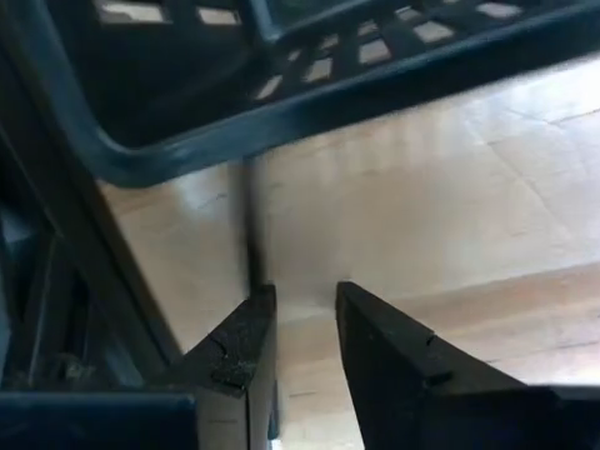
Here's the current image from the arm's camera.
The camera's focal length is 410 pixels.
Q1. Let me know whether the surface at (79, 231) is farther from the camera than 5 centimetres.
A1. yes

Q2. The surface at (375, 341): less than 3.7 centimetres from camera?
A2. no

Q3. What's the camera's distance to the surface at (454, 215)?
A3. ~9.6 centimetres

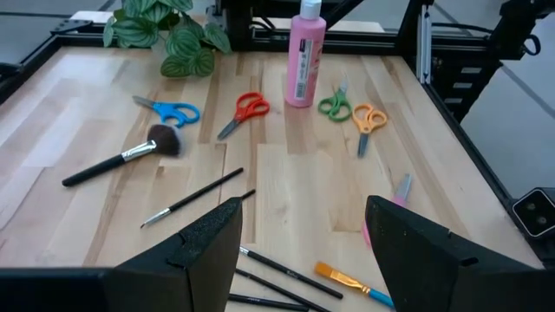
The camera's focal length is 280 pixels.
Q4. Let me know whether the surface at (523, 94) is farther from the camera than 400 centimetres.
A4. no

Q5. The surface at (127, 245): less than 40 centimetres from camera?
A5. yes

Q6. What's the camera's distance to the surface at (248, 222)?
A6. ~32.7 centimetres

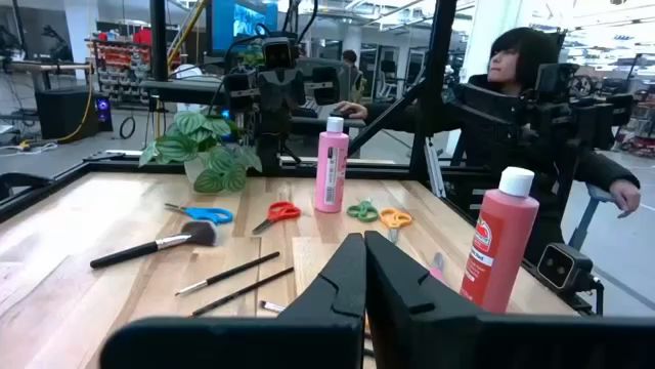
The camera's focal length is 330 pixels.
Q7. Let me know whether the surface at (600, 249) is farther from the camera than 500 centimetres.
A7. no

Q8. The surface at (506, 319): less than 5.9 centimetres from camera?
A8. yes

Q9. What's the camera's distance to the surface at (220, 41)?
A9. ~104.0 centimetres

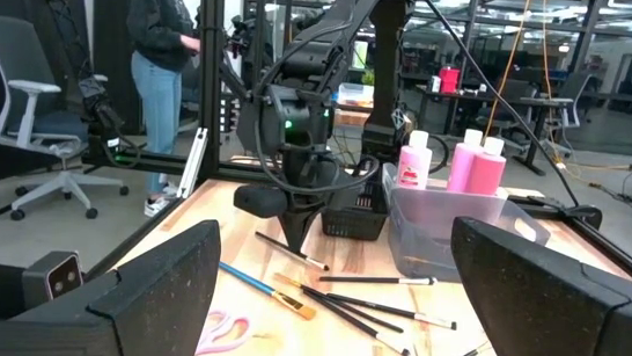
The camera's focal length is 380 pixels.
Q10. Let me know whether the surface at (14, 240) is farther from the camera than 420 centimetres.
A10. no

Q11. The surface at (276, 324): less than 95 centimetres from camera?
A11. yes

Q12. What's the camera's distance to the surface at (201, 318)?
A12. ~9.3 centimetres

